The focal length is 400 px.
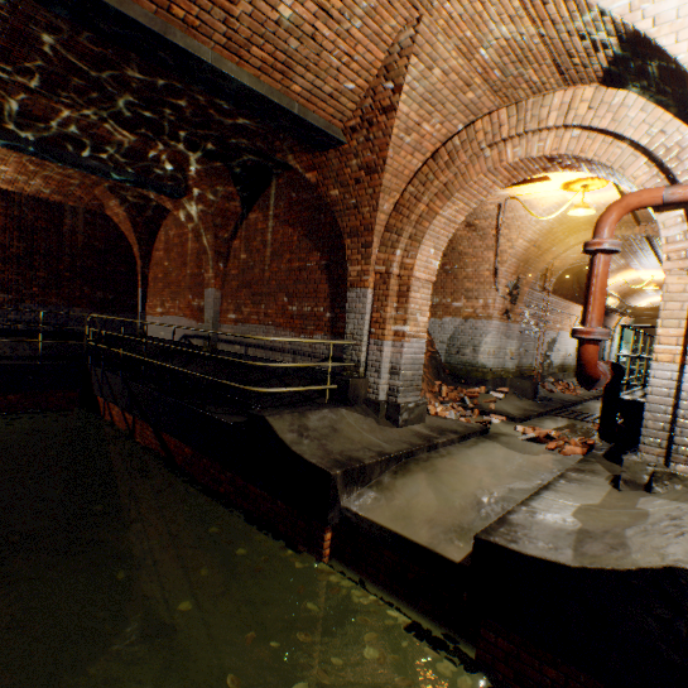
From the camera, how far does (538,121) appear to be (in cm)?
535

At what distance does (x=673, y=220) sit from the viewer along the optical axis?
4.54 metres

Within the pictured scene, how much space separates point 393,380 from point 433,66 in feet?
14.3

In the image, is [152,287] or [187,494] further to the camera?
[152,287]

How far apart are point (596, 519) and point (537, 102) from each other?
4.93 metres

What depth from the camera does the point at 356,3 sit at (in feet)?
13.4

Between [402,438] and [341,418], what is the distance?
0.98m

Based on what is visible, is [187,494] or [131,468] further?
[131,468]

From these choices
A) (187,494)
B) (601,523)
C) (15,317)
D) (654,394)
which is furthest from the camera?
(15,317)

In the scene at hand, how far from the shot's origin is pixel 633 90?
4.81m

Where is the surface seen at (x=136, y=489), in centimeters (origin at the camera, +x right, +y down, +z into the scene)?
(-442, 310, 829)

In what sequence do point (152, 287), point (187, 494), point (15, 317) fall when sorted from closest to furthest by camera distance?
1. point (187, 494)
2. point (15, 317)
3. point (152, 287)

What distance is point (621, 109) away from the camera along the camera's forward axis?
477 cm

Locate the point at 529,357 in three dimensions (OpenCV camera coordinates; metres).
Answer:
(6.07, 0.49, 13.61)

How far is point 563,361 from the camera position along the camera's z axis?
660 inches

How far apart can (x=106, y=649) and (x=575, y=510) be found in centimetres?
835

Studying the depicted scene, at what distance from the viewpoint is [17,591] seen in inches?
335

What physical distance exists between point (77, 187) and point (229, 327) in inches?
232

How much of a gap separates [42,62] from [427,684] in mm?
8870

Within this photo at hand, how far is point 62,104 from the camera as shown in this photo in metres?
6.42

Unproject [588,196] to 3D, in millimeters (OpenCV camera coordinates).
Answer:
(4784, -2881, 8281)

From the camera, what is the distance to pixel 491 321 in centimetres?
1098

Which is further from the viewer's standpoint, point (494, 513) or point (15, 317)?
point (15, 317)
